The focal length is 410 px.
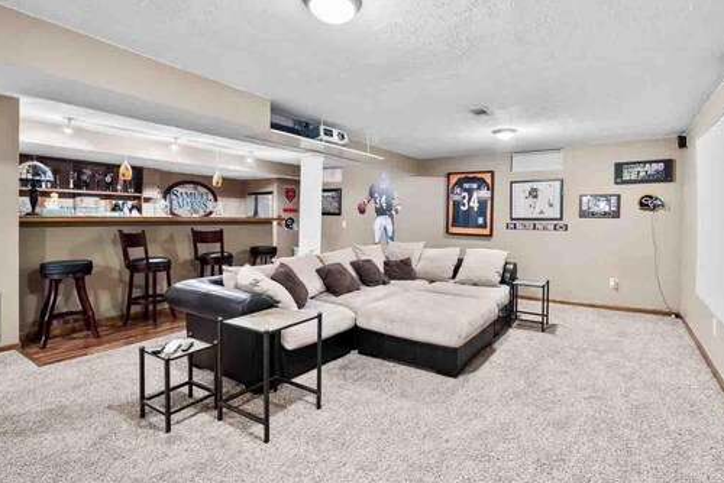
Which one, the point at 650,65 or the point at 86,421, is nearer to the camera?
the point at 86,421

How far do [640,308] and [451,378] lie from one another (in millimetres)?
3878

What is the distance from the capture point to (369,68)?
126 inches

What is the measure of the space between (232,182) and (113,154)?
13.0ft

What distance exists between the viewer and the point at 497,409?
267 cm

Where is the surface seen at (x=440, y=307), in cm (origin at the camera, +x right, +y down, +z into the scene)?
(72, 60, 372)

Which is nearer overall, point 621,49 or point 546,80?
point 621,49

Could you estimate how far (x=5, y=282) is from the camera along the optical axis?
3.64 meters

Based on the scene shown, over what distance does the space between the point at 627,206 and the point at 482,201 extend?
2.03m

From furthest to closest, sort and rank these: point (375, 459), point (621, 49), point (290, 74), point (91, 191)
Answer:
point (91, 191) > point (290, 74) > point (621, 49) > point (375, 459)

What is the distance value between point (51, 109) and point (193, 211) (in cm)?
502

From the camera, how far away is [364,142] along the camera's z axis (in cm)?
602

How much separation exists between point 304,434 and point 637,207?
5.43 m

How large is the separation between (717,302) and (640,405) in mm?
1170

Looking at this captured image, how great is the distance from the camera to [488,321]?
3.82 metres

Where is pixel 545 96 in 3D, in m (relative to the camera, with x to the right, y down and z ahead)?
(1.67, -1.32, 3.78)

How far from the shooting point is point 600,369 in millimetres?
3423

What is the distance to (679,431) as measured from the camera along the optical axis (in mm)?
2400

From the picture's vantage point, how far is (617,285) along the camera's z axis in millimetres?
5722

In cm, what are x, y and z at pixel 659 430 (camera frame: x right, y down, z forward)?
(176, 112, 241)

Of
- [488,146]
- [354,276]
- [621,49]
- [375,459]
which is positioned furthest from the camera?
[488,146]

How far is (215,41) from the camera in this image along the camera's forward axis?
2740mm

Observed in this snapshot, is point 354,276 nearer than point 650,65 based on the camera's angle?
No
